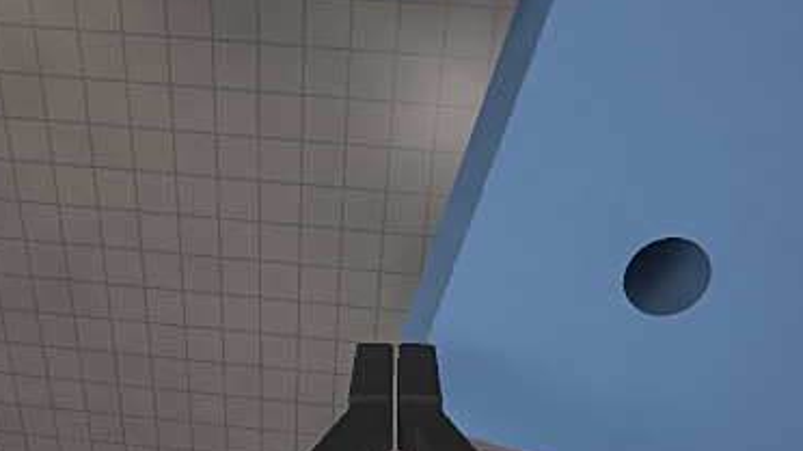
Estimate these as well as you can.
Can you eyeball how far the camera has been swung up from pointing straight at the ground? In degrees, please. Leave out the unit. 15
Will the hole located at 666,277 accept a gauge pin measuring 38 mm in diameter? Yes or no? No.
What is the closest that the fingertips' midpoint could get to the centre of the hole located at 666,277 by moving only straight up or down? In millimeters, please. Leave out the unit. 68
